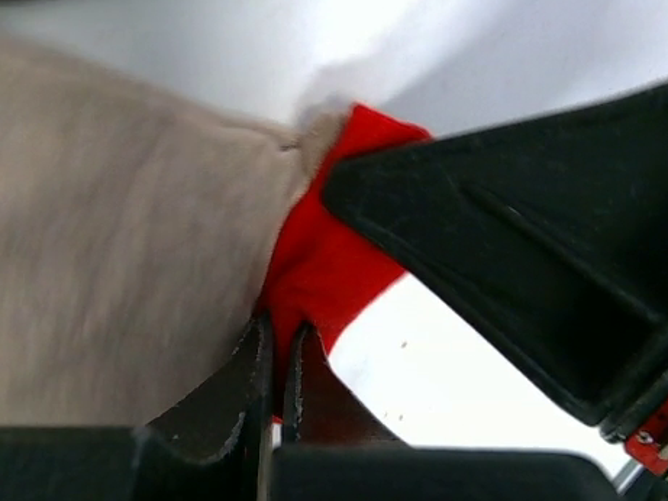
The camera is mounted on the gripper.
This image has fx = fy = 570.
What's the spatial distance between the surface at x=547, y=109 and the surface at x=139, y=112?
0.153 m
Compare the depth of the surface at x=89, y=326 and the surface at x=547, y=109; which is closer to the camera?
The surface at x=89, y=326
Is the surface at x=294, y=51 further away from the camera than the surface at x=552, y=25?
No
